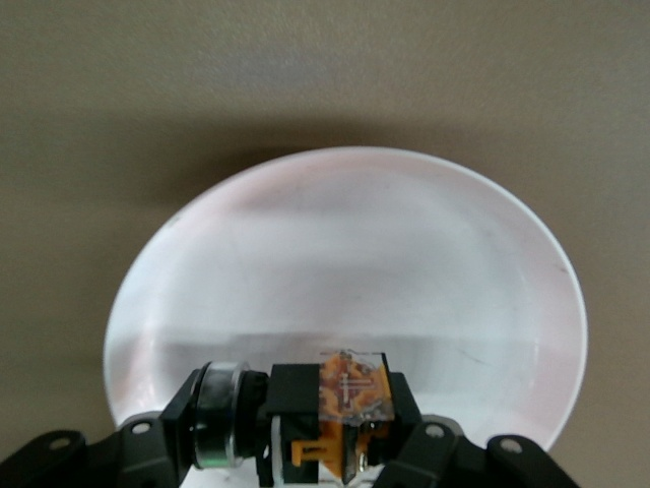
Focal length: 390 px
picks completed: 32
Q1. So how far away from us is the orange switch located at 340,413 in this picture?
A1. 11.9 centimetres.

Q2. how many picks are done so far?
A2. 32 picks

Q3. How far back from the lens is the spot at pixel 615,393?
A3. 19.0 centimetres.

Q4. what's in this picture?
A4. A black gripper holds a small black and orange part with a clear cover over a round white dish on a brownish surface.

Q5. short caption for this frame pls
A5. Gripper over a white dish

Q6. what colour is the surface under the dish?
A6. It's a brownish tan.

